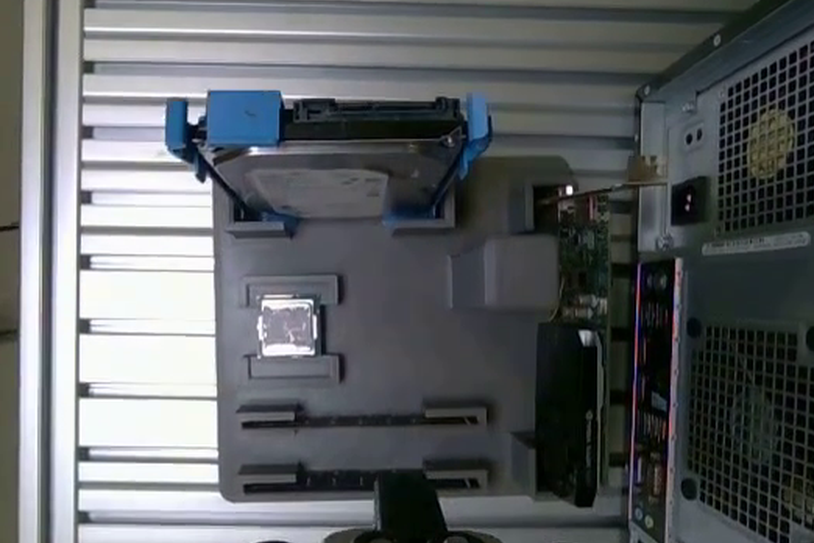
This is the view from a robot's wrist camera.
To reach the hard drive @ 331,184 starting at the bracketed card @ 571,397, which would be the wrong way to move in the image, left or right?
Right

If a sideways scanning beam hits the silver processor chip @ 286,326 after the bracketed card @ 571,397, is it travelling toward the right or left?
Left

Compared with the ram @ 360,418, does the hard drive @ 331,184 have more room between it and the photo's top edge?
No

